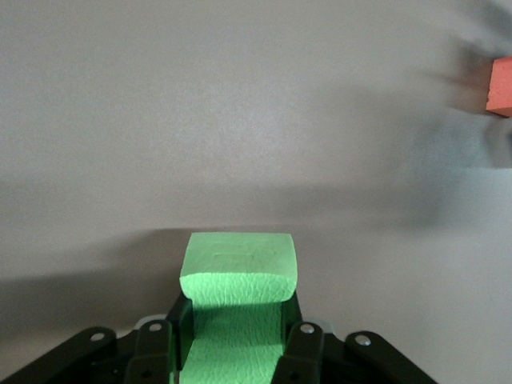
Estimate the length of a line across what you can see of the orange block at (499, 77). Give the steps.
Actual size ≈ 6.5 cm
Opposite edges: (499, 58), (499, 114)
Size in the image = 114 - 58 = 56 px
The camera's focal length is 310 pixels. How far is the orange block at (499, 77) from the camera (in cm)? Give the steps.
Distance = focal length · actual size / size in the image = 310 · 6.5 / 56 = 36.0 cm
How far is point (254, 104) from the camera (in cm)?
24.9
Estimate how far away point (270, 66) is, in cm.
25.1
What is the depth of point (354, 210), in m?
0.307
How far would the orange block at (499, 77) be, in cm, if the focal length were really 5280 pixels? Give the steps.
Distance = focal length · actual size / size in the image = 5280 · 6.5 / 56 = 612.9 cm
